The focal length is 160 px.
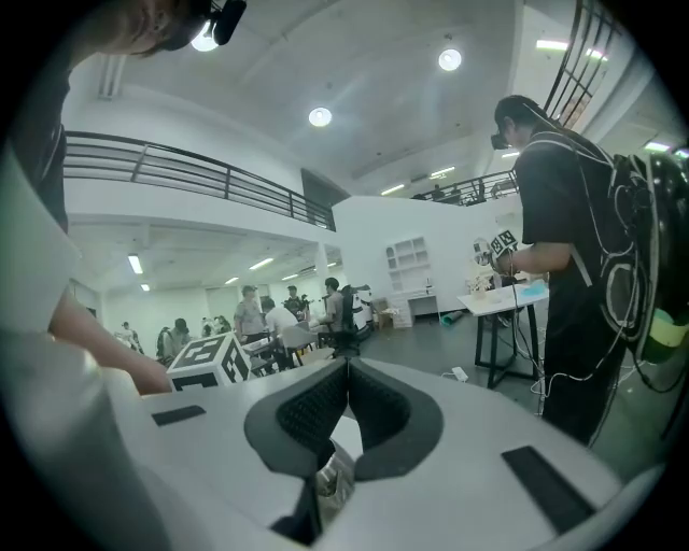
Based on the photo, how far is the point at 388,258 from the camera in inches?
166.40

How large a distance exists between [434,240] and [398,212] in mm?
1208

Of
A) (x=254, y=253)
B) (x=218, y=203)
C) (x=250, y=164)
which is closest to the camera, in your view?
(x=218, y=203)

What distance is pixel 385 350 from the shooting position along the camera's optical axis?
2712mm

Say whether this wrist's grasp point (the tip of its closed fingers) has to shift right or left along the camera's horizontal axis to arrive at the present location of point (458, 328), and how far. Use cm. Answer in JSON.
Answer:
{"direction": "right", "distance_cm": 215.8}

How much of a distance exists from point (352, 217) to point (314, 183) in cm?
275.9

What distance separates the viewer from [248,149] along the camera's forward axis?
119.56 inches

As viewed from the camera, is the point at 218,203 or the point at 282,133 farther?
the point at 282,133

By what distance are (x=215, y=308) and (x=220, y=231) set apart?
484.7cm

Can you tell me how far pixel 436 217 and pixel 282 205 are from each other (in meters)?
3.91

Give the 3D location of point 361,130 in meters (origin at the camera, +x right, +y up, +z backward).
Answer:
(0.527, 5.193, -4.514)

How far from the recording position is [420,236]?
149.94 inches

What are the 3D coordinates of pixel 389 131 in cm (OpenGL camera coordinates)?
(159.2, 545.5, -470.1)

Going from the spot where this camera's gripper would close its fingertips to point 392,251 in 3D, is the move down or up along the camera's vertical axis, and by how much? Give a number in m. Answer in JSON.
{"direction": "up", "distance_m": 0.787}

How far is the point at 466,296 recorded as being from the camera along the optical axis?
152.1 cm

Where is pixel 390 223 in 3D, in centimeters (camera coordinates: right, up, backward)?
(120.4, 152.4, -422.5)

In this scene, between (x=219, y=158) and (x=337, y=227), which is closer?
(x=219, y=158)

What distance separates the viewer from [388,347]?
282.8 centimetres

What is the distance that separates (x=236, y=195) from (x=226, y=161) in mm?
887

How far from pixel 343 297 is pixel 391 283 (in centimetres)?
177.8

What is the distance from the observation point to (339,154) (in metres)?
5.42

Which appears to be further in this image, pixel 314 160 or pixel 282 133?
pixel 314 160

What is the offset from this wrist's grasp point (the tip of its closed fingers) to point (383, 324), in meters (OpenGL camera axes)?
(0.968, -1.106, -3.906)

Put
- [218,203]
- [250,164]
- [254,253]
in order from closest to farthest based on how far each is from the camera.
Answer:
[218,203], [250,164], [254,253]

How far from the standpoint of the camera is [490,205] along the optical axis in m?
3.26

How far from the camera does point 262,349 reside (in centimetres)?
245.6

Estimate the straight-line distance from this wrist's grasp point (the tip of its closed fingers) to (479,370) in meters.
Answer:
2.15
